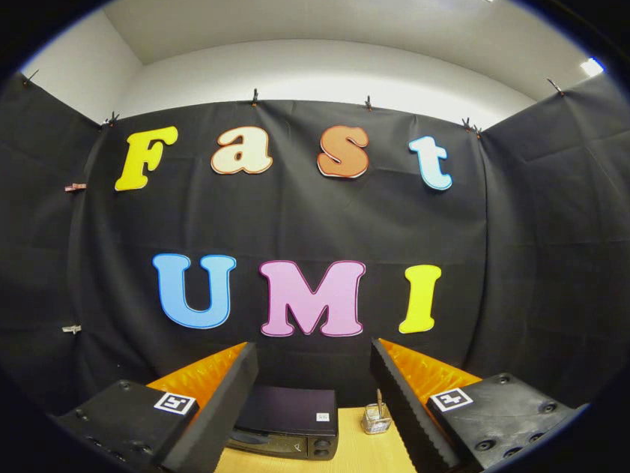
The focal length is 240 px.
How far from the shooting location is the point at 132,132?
0.765 metres

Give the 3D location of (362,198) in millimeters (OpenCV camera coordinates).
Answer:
(163, -149, 803)

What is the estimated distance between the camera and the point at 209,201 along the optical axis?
77.2 cm

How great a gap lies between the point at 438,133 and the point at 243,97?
863 millimetres

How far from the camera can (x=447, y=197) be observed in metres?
0.823

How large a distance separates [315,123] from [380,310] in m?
0.809

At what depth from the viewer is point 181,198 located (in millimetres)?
762

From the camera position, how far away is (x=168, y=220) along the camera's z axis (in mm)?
754

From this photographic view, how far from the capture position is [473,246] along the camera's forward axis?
81.0cm

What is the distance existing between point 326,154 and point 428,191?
0.412 meters

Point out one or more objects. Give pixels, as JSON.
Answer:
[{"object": "toaster oven", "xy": [287, 423]}, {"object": "small basket", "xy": [377, 419]}]

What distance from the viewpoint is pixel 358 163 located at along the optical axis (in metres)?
0.813

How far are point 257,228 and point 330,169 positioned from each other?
1.115 feet

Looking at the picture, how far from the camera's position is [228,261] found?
75.4 centimetres

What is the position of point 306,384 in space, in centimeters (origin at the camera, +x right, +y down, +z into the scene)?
(-3.3, 61.4, 71.1)
